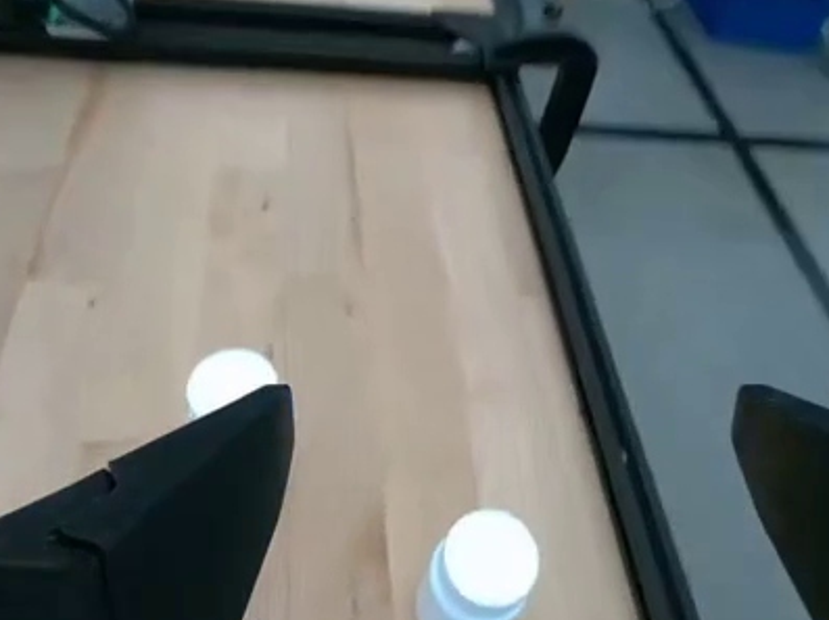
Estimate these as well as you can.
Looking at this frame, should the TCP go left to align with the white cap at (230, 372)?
yep
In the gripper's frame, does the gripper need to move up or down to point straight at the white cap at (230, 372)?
down
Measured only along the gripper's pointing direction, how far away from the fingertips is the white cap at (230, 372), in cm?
around 16.1cm
